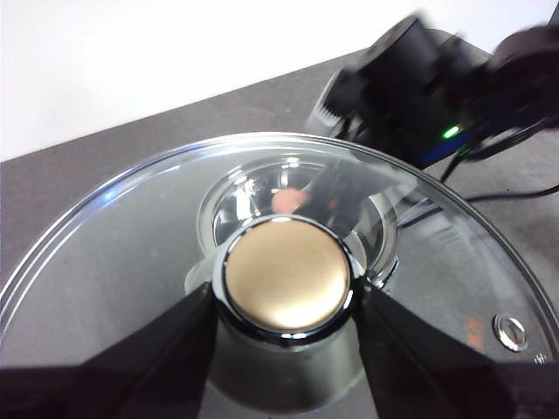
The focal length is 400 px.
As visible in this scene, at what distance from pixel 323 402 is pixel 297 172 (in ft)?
0.370

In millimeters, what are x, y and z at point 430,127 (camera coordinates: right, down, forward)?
(110, -63, 304)

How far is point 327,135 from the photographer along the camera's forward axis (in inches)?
13.14

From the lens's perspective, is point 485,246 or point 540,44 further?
point 540,44

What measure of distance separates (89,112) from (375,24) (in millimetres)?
698

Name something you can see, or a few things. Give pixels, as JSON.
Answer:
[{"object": "glass lid", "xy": [132, 227]}]

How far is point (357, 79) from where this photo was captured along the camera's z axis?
0.303 m

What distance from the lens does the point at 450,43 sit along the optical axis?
291 millimetres

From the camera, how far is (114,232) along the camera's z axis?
19.1cm

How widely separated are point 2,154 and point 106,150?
175 mm

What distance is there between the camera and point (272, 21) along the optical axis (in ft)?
2.762

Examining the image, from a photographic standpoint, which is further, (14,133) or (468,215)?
(14,133)

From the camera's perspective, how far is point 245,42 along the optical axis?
33.09 inches

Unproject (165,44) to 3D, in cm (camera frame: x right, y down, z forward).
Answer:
(-22.8, -31.3, 75.6)

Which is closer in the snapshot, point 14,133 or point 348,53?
point 14,133

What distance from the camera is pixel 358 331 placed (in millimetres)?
118

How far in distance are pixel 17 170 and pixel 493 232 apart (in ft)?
2.651

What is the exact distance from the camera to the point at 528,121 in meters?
0.291
